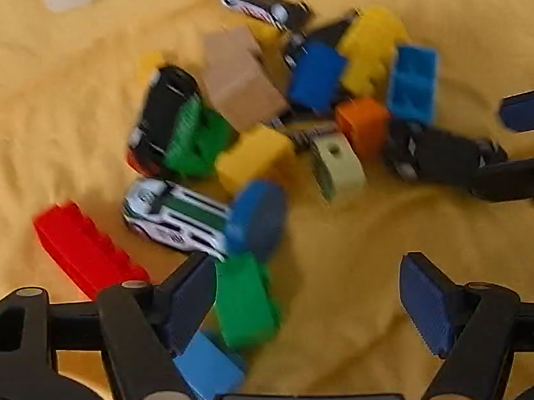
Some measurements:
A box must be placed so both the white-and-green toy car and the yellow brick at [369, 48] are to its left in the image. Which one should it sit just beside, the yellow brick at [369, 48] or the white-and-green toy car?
the yellow brick
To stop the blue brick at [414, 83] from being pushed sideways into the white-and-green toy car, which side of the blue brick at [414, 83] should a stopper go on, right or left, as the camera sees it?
left
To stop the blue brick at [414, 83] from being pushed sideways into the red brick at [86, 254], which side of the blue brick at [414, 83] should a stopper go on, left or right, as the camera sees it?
left
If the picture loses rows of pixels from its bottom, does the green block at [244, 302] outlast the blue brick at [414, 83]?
no
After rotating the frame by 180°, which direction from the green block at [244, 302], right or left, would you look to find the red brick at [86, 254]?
right
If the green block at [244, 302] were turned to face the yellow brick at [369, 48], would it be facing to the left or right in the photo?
right
